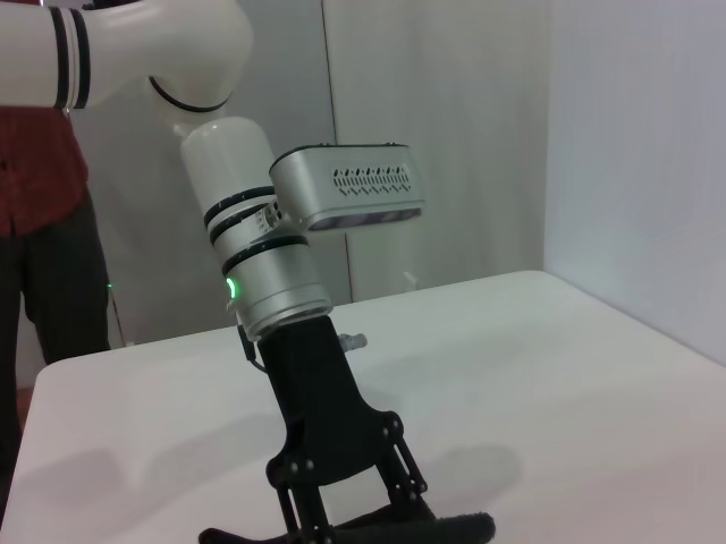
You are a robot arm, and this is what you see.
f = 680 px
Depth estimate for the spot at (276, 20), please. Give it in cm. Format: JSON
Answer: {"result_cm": 175}
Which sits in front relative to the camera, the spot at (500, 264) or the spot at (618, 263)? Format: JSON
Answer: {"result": "spot at (618, 263)"}
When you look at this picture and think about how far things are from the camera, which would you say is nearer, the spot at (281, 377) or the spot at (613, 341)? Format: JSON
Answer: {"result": "spot at (281, 377)"}
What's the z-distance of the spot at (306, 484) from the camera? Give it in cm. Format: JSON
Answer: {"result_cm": 36}
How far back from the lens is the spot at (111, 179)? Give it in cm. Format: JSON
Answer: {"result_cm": 175}
